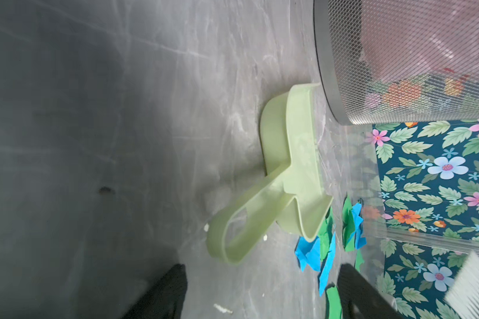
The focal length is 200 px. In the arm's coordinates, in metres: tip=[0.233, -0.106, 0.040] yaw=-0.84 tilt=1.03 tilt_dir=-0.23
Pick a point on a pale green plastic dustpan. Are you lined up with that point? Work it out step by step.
Pale green plastic dustpan: pixel (298, 209)
Spot straight below the gripper: (213, 259)
Gap right in the image: about 0.050 m
Gap up in the image: about 0.023 m
Image right, in the arm's axes = (cos(yaw), sin(yaw)) = (cos(-0.84), sin(-0.84)) = (0.667, -0.745)
Image up, in the arm's axes = (-sin(yaw), cos(yaw)) = (0.745, 0.667)
Move = gap right * image right + gap up * image up = 0.050 * (0.667, -0.745) + 0.023 * (0.745, 0.667) = (0.050, -0.022) m
Target = tip + move = (0.233, -0.106) + (0.050, -0.022) = (0.283, -0.128) m
Distance to move = sqrt(0.050^2 + (-0.022)^2) = 0.055 m
Lined up (within 0.02 m)? 0.055 >= 0.02, so no
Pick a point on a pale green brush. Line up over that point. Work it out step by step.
Pale green brush: pixel (476, 294)
Spot straight below the gripper: (213, 259)
Gap right in the image: about 0.280 m
Gap up in the image: about -0.092 m
Image right, in the arm's axes = (cos(yaw), sin(yaw)) = (cos(-0.84), sin(-0.84)) = (0.667, -0.745)
Image up, in the arm's axes = (-sin(yaw), cos(yaw)) = (0.745, 0.667)
Move = gap right * image right + gap up * image up = 0.280 * (0.667, -0.745) + (-0.092) * (0.745, 0.667) = (0.118, -0.270) m
Target = tip + move = (0.233, -0.106) + (0.118, -0.270) = (0.351, -0.376) m
Distance to move = sqrt(0.118^2 + (-0.270)^2) = 0.295 m
Already lined up (within 0.02 m)? 0.295 >= 0.02, so no
